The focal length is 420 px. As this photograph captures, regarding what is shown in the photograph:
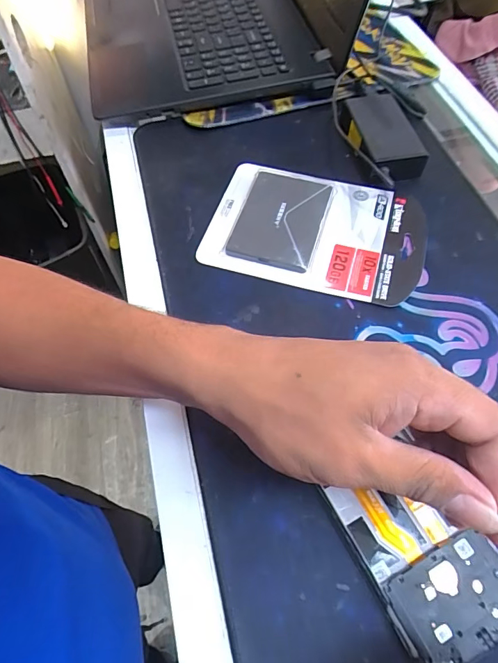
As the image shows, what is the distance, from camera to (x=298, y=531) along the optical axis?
0.25 metres

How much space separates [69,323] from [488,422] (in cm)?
21.7

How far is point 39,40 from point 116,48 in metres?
0.92

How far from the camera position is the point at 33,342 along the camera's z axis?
0.25 metres

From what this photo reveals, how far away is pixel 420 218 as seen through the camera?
363 millimetres

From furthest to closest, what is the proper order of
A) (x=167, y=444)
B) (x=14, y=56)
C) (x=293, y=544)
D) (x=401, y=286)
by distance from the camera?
(x=14, y=56)
(x=401, y=286)
(x=167, y=444)
(x=293, y=544)

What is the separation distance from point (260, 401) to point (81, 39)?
1431 millimetres

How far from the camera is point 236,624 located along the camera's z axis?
0.23 m

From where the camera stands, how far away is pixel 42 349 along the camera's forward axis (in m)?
0.26

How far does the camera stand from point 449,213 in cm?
36.6

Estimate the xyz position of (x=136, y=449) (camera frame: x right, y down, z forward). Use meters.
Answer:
(-0.364, 0.382, 1.357)

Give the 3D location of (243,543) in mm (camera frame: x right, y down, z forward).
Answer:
(-3, 124, 246)

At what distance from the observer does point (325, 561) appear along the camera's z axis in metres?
0.24

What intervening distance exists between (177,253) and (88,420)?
1.21 meters

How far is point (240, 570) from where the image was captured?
239 mm

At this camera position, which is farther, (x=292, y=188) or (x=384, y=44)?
(x=384, y=44)

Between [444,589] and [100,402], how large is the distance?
1.34 m

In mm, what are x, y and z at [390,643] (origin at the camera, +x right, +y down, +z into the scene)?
(74, 162, 218)

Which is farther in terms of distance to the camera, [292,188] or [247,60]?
[247,60]

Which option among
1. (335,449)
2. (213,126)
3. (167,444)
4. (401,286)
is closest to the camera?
(335,449)

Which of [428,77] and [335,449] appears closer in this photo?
[335,449]

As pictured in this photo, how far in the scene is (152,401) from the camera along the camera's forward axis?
29.2 cm

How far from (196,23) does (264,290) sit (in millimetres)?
372
